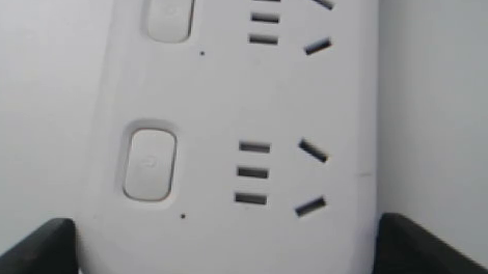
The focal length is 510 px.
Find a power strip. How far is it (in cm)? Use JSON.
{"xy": [227, 204], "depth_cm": 10.5}
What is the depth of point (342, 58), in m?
0.12
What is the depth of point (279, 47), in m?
0.12
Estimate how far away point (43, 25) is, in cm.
16.0
